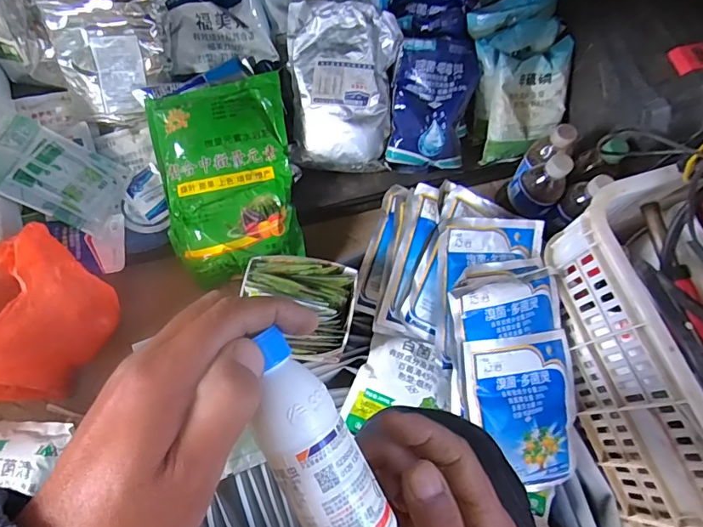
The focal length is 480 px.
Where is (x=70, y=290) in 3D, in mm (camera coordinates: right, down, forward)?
(-403, 38, 646)

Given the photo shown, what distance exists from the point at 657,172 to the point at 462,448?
19.70 inches

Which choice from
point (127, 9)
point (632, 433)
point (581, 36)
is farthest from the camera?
point (581, 36)

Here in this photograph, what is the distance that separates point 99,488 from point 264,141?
644 millimetres

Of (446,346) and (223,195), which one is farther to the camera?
(223,195)

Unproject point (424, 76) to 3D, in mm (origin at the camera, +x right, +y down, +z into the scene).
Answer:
(116, -307, 799)

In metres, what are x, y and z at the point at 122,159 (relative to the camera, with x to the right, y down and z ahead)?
(-0.398, -0.181, 0.790)

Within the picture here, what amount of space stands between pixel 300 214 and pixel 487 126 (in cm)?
36.1

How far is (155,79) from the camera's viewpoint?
779mm

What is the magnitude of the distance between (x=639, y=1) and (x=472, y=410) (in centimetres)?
61.2

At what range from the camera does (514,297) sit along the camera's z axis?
0.629m

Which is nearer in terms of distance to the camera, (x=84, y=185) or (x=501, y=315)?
(x=501, y=315)

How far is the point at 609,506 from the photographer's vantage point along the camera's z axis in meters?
0.679

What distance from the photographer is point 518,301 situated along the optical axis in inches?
24.86

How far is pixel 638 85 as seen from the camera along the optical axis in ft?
2.398

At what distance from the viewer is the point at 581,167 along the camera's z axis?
0.791 metres

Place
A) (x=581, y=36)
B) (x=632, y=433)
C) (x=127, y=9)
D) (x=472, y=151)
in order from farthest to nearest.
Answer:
1. (x=472, y=151)
2. (x=581, y=36)
3. (x=127, y=9)
4. (x=632, y=433)

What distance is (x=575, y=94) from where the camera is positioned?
841 millimetres

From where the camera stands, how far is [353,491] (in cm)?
23.0

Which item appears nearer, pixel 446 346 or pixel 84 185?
pixel 446 346

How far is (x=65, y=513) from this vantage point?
0.584ft

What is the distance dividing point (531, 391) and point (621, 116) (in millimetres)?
436

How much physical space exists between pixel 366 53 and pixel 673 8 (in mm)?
451
